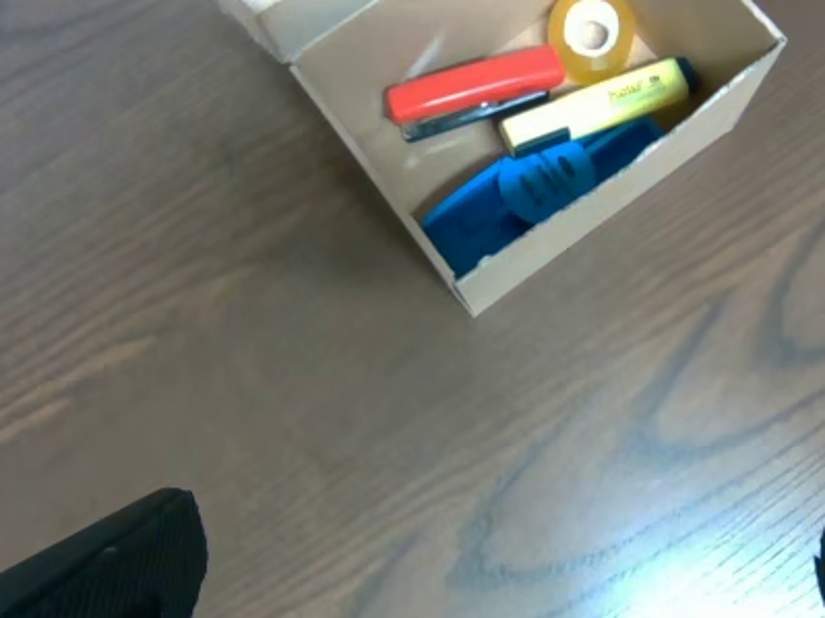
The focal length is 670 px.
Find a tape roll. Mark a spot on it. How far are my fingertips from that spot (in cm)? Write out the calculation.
Where the fingertips would meet: at (498, 528), depth ≈ 9.5 cm
Tape roll: at (590, 32), depth ≈ 40.1 cm
Ahead = object depth - fingertip depth = 40.1 - 9.5 = 30.6 cm
Right of the fingertips ≈ 5.2 cm
Down from the fingertips ≈ -18.9 cm
Total distance = sqrt(ahead^2 + right^2 + down^2) = sqrt(30.6^2 + 5.2^2 + (-18.9)^2) = 36.3 cm
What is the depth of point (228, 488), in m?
0.375
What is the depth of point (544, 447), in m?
0.369
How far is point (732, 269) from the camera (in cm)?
38.2
